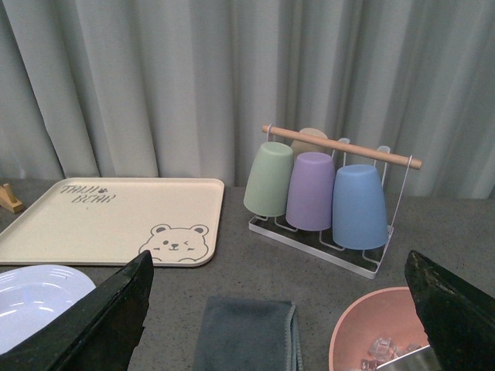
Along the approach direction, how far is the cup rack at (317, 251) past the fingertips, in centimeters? Close to 30.7 cm.
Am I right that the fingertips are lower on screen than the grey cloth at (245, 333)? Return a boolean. False.
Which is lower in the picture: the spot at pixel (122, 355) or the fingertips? In the picture, the spot at pixel (122, 355) appears lower than the fingertips.
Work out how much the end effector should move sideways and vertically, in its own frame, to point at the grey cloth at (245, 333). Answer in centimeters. You'd move 1.1 cm to the left and 27.1 cm down.
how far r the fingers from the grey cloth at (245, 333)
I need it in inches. Close to 12.4 in.
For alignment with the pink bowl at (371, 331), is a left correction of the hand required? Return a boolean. false
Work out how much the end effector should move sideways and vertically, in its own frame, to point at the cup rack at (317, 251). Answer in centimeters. To line the gripper up with the cup rack at (317, 251) in its own frame, it should move 10.4 cm to the right and 26.9 cm down.
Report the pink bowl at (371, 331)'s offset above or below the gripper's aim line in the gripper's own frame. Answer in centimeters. For the arm to point straight at the pink bowl at (371, 331), its up/down shift in the gripper's frame is 22.1 cm down.
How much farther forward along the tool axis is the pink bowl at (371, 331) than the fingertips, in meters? Looks like 0.128 m.
